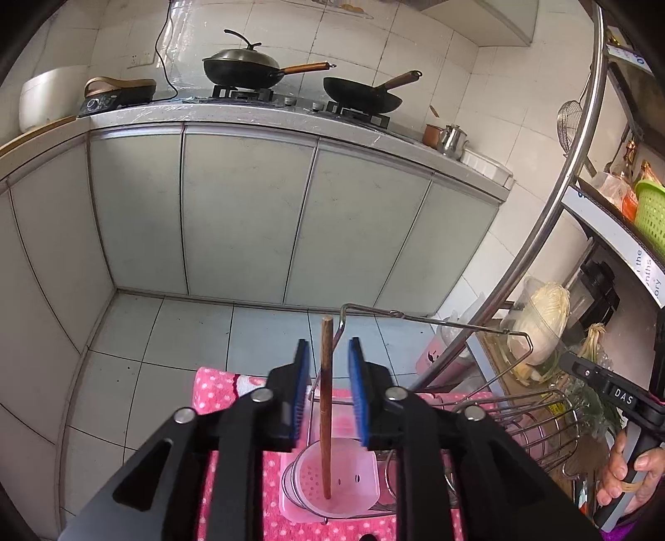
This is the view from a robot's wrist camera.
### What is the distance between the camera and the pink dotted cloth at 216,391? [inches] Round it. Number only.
12

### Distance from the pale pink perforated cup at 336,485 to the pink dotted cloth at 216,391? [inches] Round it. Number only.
9

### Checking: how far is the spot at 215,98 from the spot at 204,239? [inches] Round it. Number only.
20

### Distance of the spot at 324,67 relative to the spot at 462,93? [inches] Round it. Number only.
37

